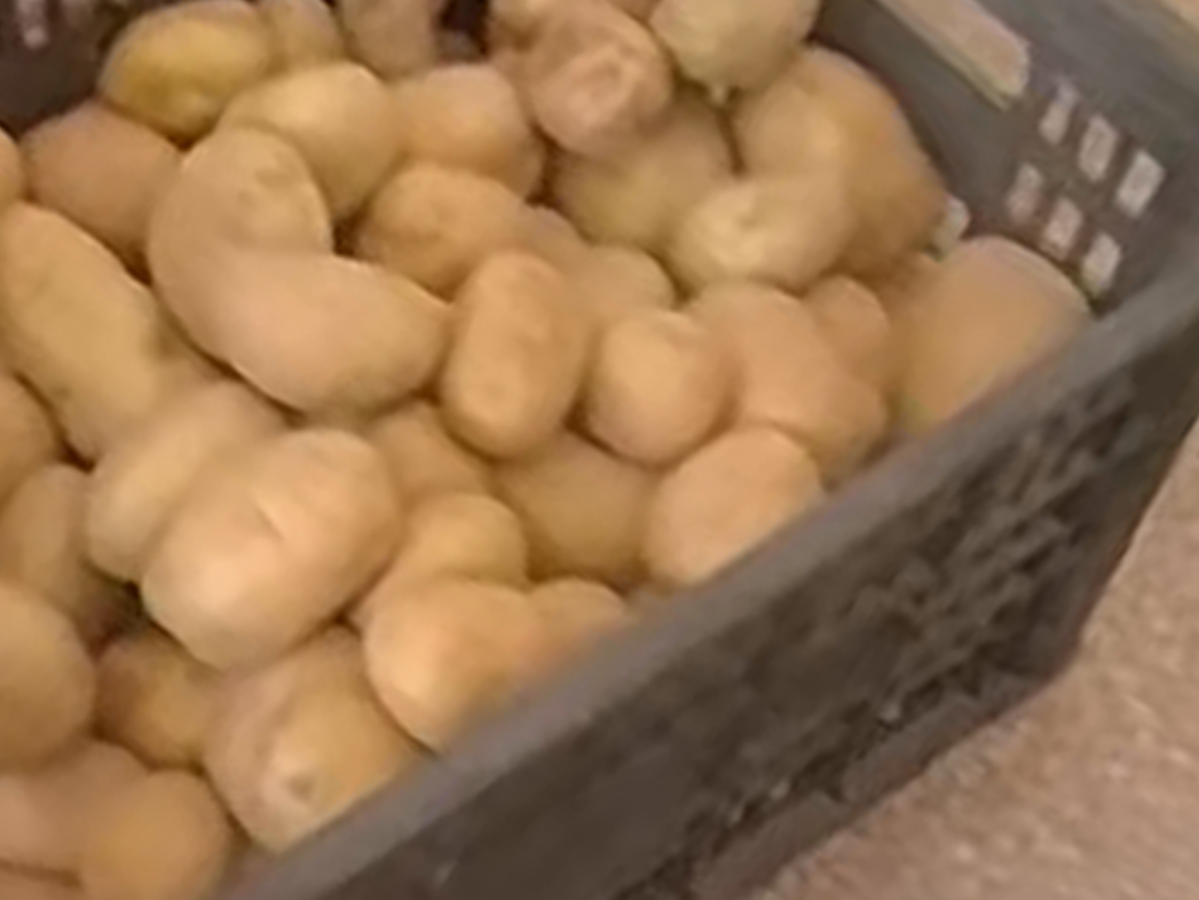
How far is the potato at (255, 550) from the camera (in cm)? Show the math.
Edges: (172, 636), (381, 452)
Actual size ≈ 7.7 cm
Size in the image = √((381 − 172)² + (636 − 452)²) = 278 px
Focal length ≈ 2300 px
Depth = focal length × actual size / size in the image = 2300 × 7.7 / 278 = 63.7 cm
